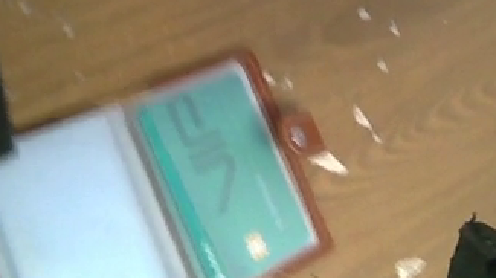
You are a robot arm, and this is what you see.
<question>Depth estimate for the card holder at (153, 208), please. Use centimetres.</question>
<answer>roughly 25.1 centimetres</answer>
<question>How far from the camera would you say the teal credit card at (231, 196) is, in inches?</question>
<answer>roughly 10.5 inches</answer>
